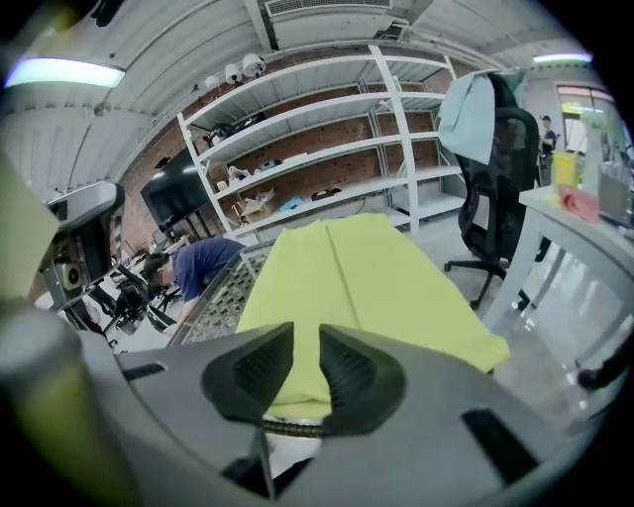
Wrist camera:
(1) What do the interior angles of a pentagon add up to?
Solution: 540 degrees
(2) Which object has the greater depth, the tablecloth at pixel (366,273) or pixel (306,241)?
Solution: pixel (306,241)
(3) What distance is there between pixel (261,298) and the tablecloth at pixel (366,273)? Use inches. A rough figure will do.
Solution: 9
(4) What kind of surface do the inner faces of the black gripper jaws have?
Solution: The inner faces of the black jaws have a textured, ridged surface.
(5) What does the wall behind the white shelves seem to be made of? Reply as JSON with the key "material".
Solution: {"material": "brick"}
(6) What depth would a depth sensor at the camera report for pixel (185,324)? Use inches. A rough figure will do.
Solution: 13
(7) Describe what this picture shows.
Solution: A wide-angle view from a gripper shows a yellow-green cloth laid out in a workshop-like room, with white shelves, a black office chair, a white table and a person bending over on the left.
